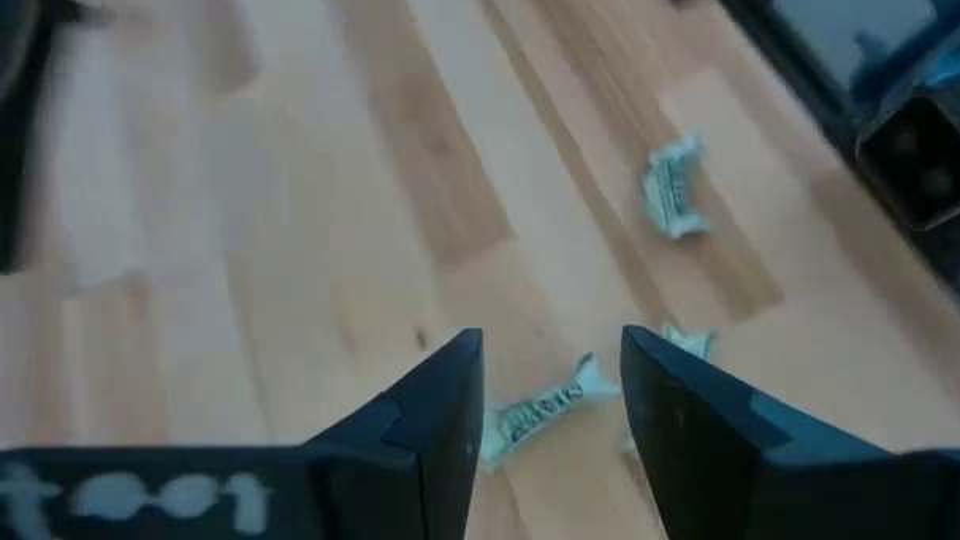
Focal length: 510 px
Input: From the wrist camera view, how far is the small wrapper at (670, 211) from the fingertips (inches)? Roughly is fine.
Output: ~5 inches
